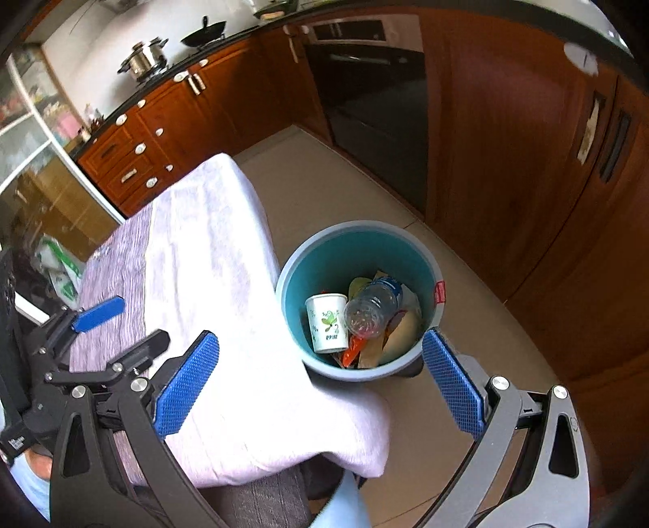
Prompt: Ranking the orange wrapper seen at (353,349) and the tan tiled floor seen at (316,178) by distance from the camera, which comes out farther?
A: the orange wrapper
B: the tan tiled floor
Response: B: the tan tiled floor

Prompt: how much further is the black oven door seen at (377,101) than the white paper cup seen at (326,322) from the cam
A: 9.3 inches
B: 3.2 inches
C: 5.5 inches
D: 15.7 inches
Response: A: 9.3 inches

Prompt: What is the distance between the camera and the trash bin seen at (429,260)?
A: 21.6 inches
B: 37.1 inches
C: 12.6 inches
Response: C: 12.6 inches

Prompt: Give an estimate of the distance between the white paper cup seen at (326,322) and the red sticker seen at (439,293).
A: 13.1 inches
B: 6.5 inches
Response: B: 6.5 inches

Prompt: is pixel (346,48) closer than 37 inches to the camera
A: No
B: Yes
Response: B: Yes

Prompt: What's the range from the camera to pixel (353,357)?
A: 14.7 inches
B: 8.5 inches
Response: A: 14.7 inches

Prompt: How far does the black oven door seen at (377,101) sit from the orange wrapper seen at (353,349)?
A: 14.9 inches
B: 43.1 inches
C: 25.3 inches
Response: C: 25.3 inches

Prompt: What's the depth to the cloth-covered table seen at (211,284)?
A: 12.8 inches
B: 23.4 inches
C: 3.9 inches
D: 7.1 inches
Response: A: 12.8 inches

